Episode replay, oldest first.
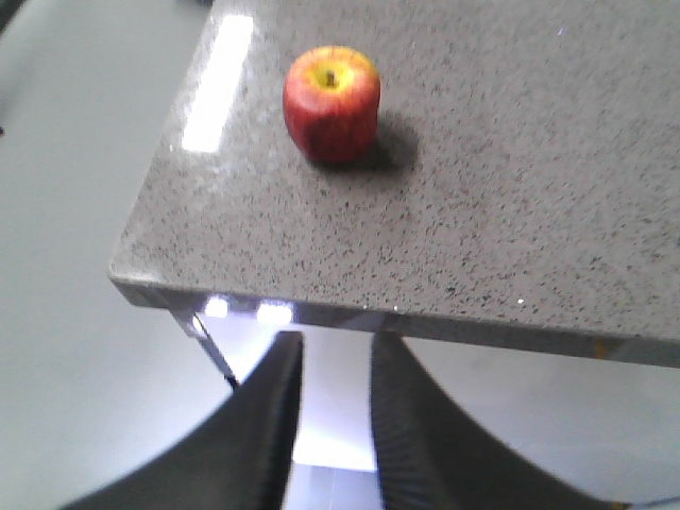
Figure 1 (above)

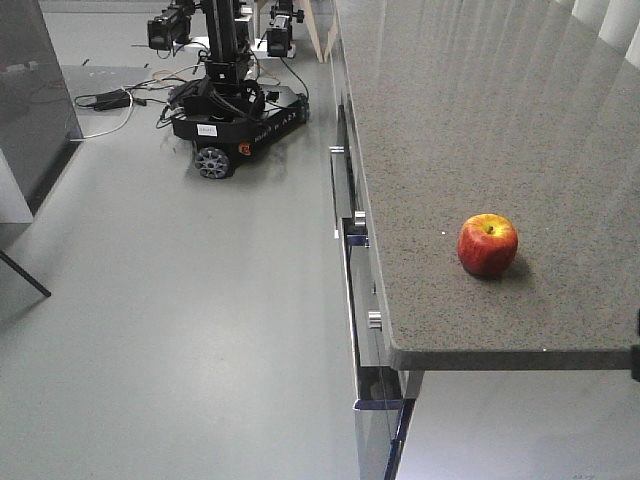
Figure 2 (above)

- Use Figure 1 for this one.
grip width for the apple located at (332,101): 6.1 centimetres
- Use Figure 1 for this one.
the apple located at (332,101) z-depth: 32.0 centimetres
